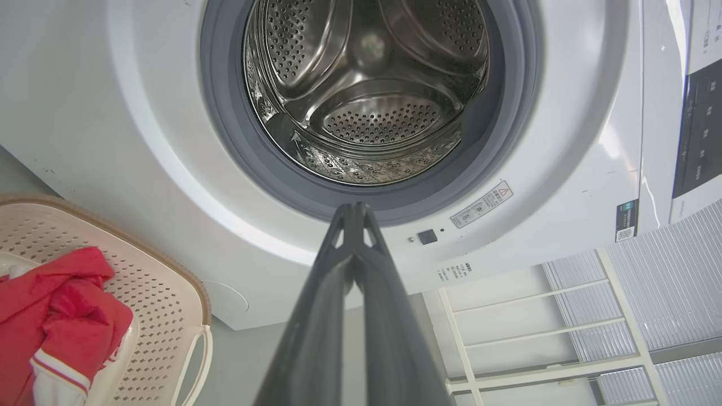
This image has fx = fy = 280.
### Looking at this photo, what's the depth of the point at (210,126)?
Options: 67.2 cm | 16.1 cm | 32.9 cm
32.9 cm

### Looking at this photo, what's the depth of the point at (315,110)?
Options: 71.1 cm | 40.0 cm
71.1 cm

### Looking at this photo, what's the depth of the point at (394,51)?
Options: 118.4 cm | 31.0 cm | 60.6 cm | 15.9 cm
60.6 cm

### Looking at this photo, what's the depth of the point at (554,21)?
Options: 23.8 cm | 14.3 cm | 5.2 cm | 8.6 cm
23.8 cm

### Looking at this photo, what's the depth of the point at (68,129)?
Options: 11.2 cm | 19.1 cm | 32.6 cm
32.6 cm

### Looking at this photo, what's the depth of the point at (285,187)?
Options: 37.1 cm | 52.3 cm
37.1 cm

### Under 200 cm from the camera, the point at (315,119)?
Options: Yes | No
Yes

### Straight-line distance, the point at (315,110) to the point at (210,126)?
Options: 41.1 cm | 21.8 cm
41.1 cm

